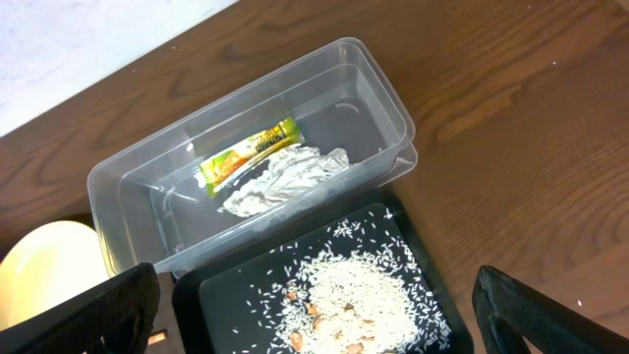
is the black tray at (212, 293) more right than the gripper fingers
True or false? false
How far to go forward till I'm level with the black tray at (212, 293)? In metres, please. approx. 0.211 metres
